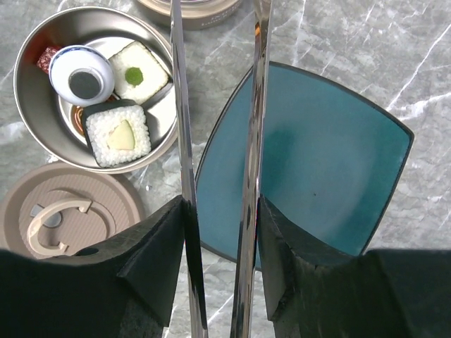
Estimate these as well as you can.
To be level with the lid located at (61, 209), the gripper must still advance 32 millimetres.
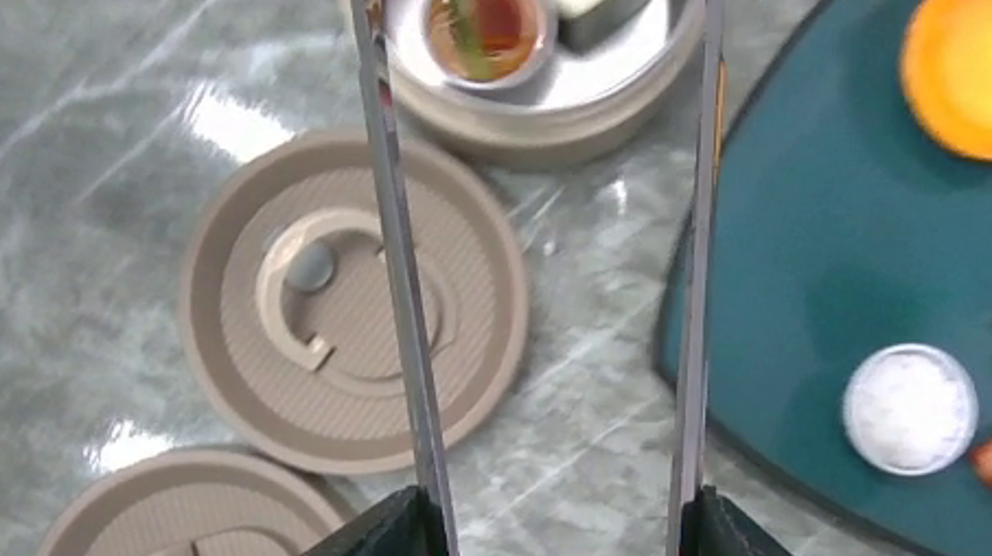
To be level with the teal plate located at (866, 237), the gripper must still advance 155 millimetres.
